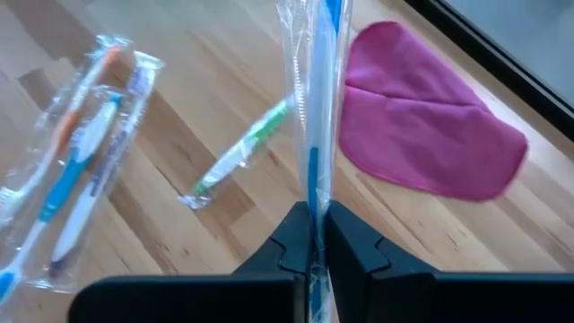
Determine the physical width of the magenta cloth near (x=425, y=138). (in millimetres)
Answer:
~200 mm
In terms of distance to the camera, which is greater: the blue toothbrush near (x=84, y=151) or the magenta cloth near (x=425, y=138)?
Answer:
the magenta cloth
